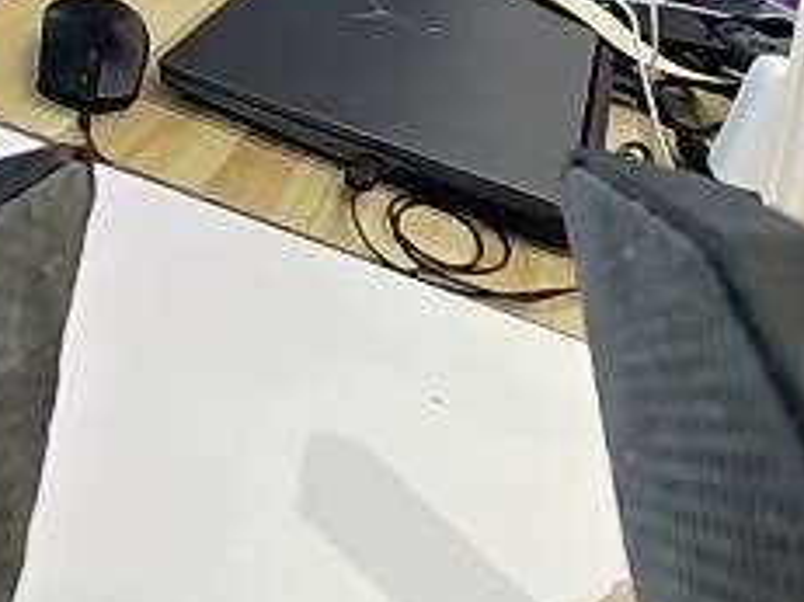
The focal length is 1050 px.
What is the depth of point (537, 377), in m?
0.457
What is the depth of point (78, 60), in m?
0.555
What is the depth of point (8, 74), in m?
0.575
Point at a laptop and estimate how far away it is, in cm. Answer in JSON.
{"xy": [426, 36], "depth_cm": 70.6}
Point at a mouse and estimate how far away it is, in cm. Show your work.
Pixel: (95, 50)
Endpoints: (40, 53), (147, 53)
Size in the image = 147 - 40 = 107 px
Actual size: about 5.7 cm
Distance = focal length * actual size / size in the image = 1050 * 5.7 / 107 = 55.9 cm
